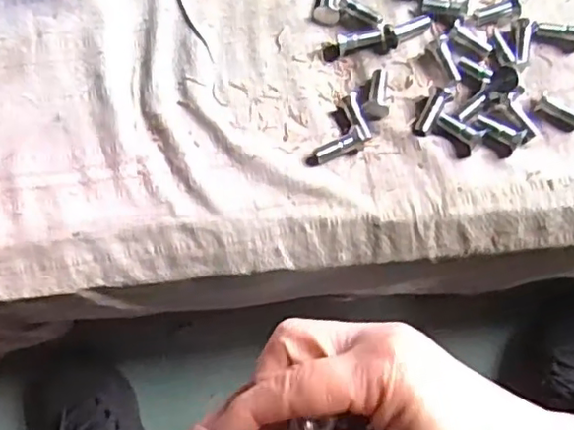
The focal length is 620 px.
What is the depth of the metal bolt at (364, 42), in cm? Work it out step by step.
Edges: (321, 54), (397, 36)
Real span: about 5.9 cm
Span in the image = sqrt((397 - 321)^2 + (54 - 36)^2) = 78 px
Depth = focal length * real span / span in the image = 620 * 5.9 / 78 = 46.9 cm
